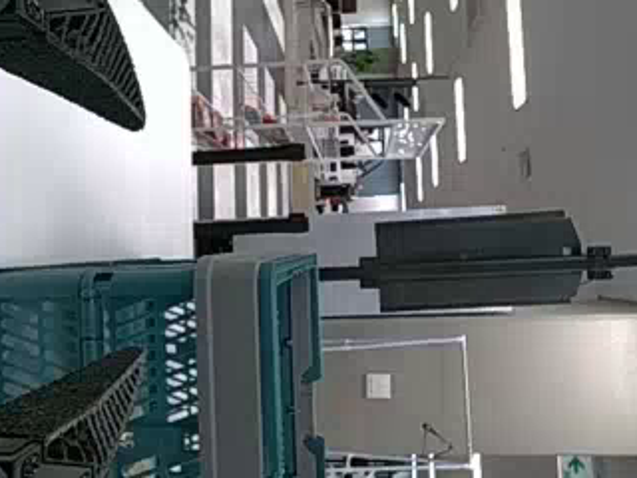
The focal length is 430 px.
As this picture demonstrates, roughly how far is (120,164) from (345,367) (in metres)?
1.964

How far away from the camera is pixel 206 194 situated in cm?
321.5

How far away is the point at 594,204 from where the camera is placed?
2.967 m

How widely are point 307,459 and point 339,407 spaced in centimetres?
181.6

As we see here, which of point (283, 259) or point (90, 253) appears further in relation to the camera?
point (90, 253)

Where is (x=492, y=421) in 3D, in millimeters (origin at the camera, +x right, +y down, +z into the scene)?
(895, 937, 2210)

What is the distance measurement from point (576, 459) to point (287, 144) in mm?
3039

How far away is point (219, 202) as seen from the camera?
350.1cm

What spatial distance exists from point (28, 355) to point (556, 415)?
245.8cm

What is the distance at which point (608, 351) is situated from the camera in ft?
7.071

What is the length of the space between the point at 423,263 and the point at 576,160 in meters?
2.398

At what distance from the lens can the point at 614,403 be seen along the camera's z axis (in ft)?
7.028

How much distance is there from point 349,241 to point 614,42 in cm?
224.8

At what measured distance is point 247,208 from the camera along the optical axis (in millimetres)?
4314

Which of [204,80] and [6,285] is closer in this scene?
[6,285]

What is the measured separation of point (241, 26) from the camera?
4.291m

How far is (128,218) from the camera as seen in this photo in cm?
57.9

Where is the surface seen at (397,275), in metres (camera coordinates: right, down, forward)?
(0.277, 0.130, 1.526)

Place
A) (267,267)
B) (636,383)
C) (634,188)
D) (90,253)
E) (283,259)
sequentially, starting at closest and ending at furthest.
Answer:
1. (267,267)
2. (283,259)
3. (90,253)
4. (636,383)
5. (634,188)

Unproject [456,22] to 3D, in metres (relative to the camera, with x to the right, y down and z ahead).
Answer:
(1.895, -2.965, 5.868)

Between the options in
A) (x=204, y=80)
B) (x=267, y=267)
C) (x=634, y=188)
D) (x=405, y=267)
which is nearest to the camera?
(x=267, y=267)

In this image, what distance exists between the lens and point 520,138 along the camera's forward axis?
4171 millimetres

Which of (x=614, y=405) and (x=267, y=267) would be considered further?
(x=614, y=405)
